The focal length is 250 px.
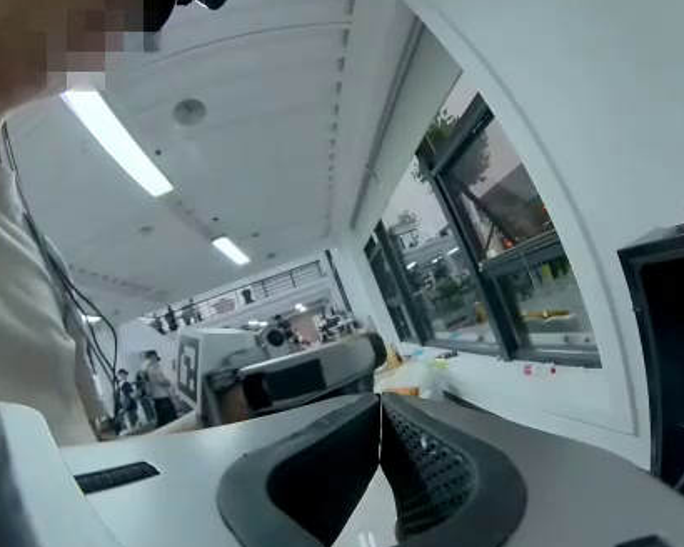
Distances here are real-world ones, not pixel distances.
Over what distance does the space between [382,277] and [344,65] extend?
266.6 cm

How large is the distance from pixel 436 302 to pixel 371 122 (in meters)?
1.84

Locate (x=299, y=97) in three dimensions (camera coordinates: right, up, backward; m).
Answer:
(-0.373, 1.386, -1.772)

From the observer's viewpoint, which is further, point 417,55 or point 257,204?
point 257,204

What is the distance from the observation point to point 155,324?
430.2cm

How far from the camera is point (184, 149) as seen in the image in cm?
179.5

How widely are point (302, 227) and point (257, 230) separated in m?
0.72

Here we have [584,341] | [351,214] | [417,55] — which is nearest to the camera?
[584,341]

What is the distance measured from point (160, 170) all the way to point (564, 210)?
7.338ft

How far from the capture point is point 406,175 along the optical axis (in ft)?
6.66

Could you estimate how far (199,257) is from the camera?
338.2cm

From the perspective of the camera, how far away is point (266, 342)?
0.23 meters

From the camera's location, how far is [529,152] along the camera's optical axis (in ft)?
2.17

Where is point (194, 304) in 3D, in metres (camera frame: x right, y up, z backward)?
(-2.718, -0.560, -4.395)

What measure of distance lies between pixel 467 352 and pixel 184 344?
7.447 feet

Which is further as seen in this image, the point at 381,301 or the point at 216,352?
the point at 381,301

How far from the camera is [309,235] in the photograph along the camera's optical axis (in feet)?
14.05

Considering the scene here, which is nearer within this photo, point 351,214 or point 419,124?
point 419,124

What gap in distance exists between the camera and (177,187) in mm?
2149

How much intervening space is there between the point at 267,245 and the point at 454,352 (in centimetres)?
315.7

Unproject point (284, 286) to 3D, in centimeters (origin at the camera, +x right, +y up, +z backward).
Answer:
(-102.9, -22.2, -450.9)

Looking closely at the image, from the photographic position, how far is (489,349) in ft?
5.54

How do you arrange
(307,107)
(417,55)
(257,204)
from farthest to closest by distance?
(257,204) → (307,107) → (417,55)
